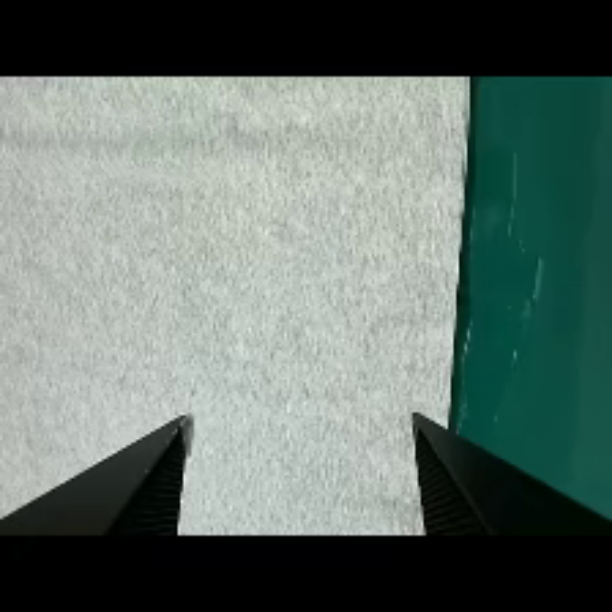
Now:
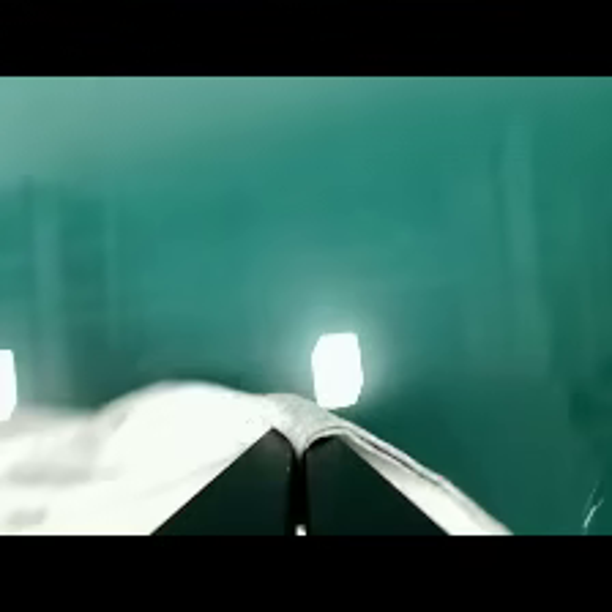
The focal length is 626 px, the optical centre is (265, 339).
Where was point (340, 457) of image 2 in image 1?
on the gripper
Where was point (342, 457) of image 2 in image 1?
on the gripper
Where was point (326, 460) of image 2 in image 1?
on the gripper
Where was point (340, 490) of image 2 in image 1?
on the gripper
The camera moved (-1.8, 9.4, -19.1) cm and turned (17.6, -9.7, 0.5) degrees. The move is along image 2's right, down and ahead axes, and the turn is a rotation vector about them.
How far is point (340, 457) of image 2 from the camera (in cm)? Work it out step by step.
In image 1: it moves with the camera, so can't triangulate
Estimated depth: about 14.4 cm
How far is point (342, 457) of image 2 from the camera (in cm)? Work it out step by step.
In image 1: it moves with the camera, so can't triangulate
Estimated depth: about 14.3 cm
